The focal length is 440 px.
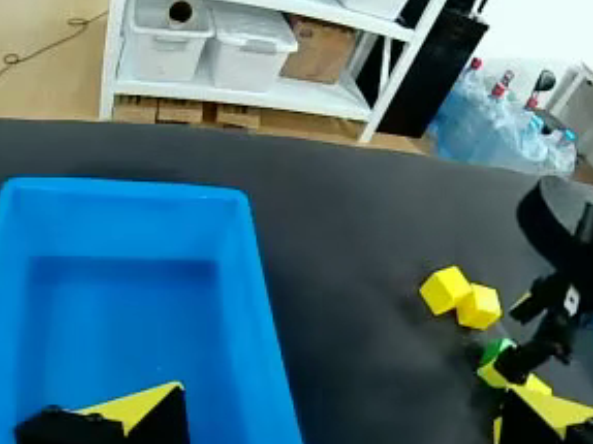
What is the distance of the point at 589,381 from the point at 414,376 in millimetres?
237

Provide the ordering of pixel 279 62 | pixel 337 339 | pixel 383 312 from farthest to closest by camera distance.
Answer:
pixel 279 62, pixel 383 312, pixel 337 339

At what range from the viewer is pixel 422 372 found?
32.8 centimetres

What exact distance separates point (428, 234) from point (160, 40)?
1.217 m

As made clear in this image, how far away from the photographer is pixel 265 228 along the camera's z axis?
0.381 meters

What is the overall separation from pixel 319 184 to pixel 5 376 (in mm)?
337

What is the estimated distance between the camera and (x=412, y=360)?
0.333m

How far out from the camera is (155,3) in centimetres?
128.2

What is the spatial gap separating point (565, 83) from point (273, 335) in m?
3.094

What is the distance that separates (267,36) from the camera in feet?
4.717

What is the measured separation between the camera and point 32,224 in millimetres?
262

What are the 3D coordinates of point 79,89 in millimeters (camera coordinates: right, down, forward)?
(-855, -512, 1496)

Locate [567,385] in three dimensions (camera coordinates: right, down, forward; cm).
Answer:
(27.5, 16.9, 36.2)

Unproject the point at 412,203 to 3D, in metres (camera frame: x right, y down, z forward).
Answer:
(0.130, -0.021, 0.478)

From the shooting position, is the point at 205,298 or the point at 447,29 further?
the point at 447,29

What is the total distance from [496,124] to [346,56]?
27.43 inches

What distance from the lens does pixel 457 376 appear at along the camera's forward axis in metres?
0.334

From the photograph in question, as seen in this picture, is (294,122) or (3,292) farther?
(294,122)

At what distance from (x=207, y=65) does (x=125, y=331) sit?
56.97 inches

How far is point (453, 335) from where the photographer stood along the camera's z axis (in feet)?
1.197

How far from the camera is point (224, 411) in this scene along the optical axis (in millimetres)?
258

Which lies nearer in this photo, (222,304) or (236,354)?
(236,354)

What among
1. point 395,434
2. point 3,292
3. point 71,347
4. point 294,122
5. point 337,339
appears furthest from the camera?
point 294,122
